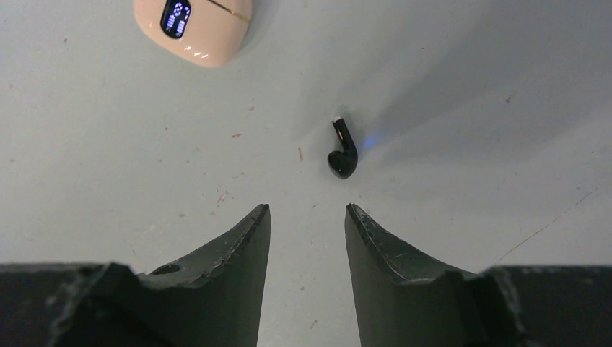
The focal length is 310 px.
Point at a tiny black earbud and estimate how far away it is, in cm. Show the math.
Position in the image: (343, 159)
Edges: (342, 118), (342, 178)
Apparent span = 178 − 118 = 60 px
Real span ≈ 3.1 cm
Distance from the camera = focal length × real span / apparent span = 310 × 3.1 / 60 = 16.0 cm
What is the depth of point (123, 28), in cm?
16.8
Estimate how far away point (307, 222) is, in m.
0.182
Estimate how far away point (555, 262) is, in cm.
16.9
